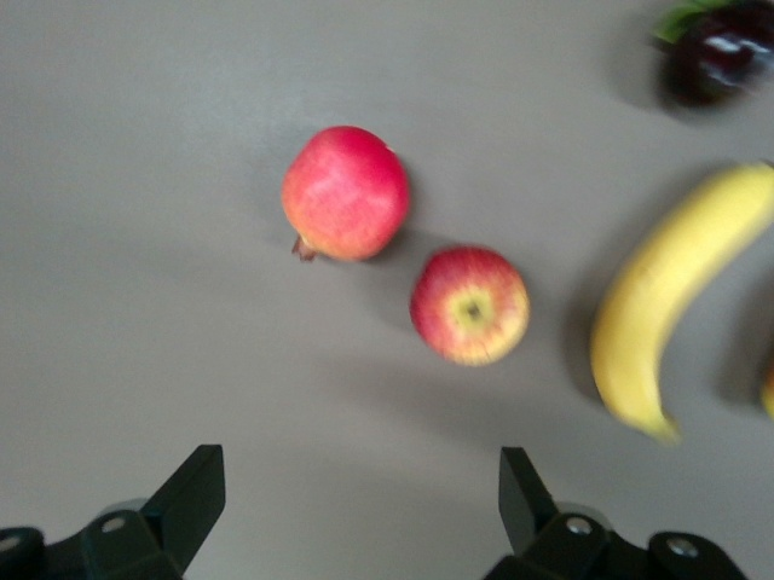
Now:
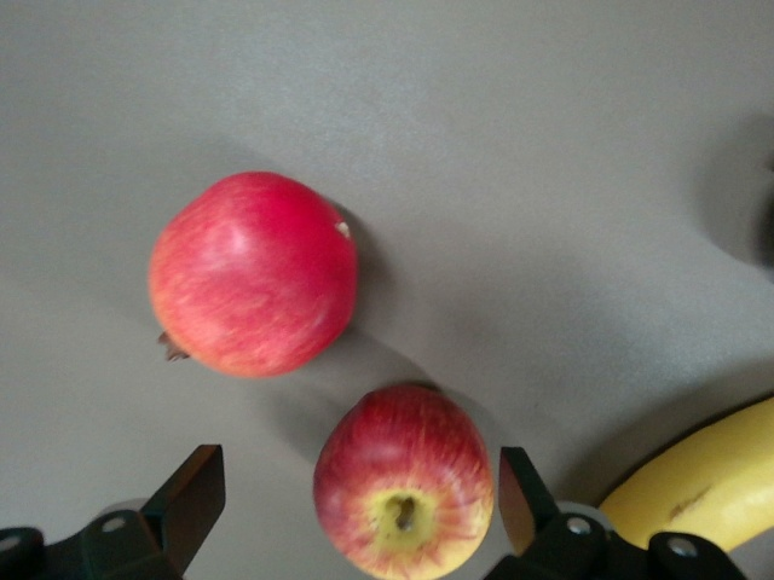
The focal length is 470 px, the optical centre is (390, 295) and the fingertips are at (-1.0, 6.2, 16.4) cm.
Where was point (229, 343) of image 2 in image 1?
[344, 228]
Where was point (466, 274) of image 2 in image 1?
[472, 169]
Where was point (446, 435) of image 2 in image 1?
[488, 257]
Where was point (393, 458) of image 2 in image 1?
[459, 274]
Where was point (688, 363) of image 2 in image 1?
[635, 187]
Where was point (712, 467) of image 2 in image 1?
[662, 244]
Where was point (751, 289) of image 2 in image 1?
[662, 126]
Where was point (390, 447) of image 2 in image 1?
[455, 269]
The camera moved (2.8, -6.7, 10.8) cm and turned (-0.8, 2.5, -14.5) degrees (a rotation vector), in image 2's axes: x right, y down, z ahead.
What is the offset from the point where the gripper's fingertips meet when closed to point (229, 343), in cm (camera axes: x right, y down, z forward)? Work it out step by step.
In image 1: (344, 228)
Lens distortion: small
With the camera's turn undone = (344, 228) rotated by (0.8, -2.5, 14.5) degrees = (343, 209)
Shift in y = 209 - 343 = -134 px
Pixels from centre = 209 - 295 = -86 px
Depth = (focal length · move down - pixels from centre · move ahead) / shift = (470 · (-6.7) - (-86) · 10.8) / (-134) = (-3149 - (-928.8)) / (-134) = -2220.2 / (-134) = 16.6 cm
Right of the camera = (x - centre x) · depth / focal length = (229 - 390) · 16.6 / 470 = -5.7 cm
Down from the camera = (y - centre y) · depth / focal length = (343 - 295) · 16.6 / 470 = 1.7 cm
Offset = (right, down, depth) - fingertips = (-5.7, 1.7, 16.6) - (-1.0, 6.2, 16.4) = (-4.7, -4.5, 0.2) cm
Between the fingers? no
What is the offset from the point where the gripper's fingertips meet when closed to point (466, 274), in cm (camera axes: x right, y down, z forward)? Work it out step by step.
In image 1: (472, 169)
Lens distortion: small
With the camera's turn undone = (472, 169) rotated by (0.8, -2.5, 14.5) degrees = (481, 185)
Shift in y = 185 - 274 = -89 px
Pixels from centre = 185 - 295 = -110 px
Depth = (focal length · move down - pixels from centre · move ahead) / shift = (470 · (-6.7) - (-110) · 10.8) / (-89) = (-3149 - (-1188)) / (-89) = -1961 / (-89) = 22.0 cm
Right of the camera = (x - centre x) · depth / focal length = (466 - 390) · 22.0 / 470 = 3.6 cm
Down from the camera = (y - centre y) · depth / focal length = (274 - 295) · 22.0 / 470 = -1.0 cm
Offset = (right, down, depth) - fingertips = (3.6, -1.0, 22.0) - (-1.0, 6.2, 16.4) = (4.6, -7.2, 5.6) cm
Between the fingers? no
